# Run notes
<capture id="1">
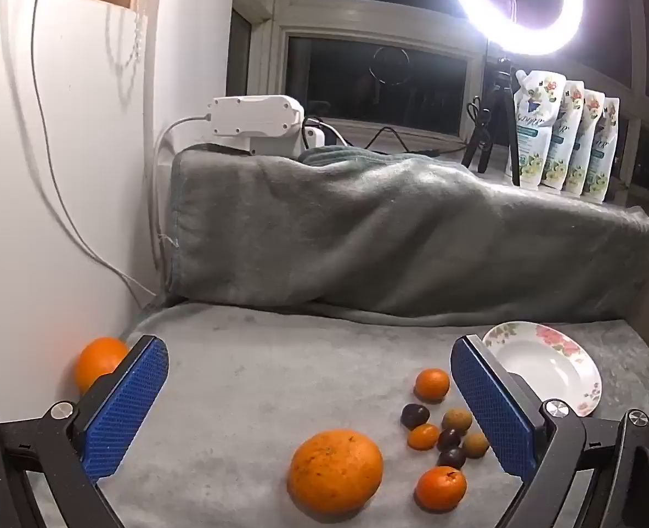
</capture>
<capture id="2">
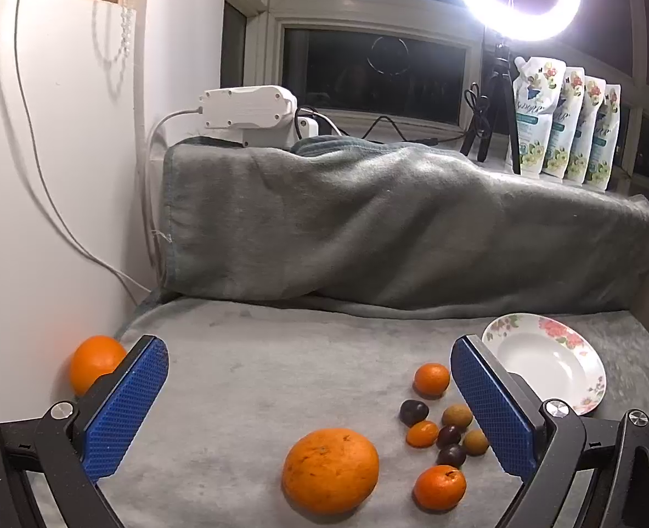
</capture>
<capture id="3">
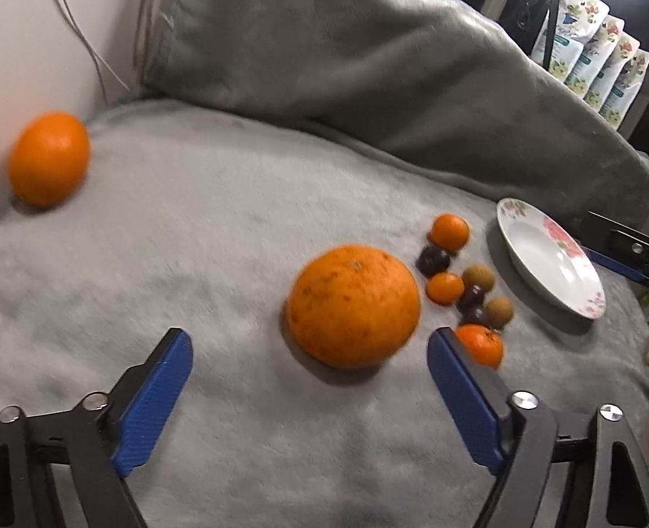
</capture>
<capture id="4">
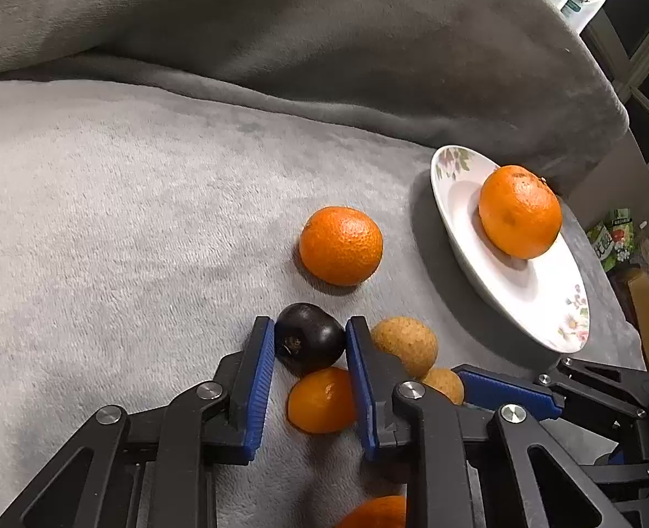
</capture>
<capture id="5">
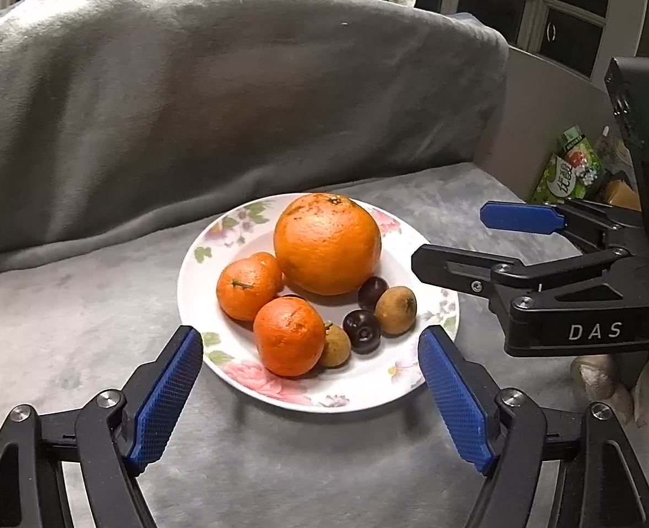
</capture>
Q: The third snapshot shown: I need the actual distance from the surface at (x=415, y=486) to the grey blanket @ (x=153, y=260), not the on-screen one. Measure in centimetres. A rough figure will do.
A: About 20 cm.
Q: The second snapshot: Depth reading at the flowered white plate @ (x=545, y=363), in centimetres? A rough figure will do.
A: The camera is 35 cm from the flowered white plate @ (x=545, y=363).
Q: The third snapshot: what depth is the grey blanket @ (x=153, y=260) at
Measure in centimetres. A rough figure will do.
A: It's 19 cm away.
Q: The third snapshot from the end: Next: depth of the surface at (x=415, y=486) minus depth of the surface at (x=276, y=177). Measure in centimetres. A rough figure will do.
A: Approximately -14 cm.
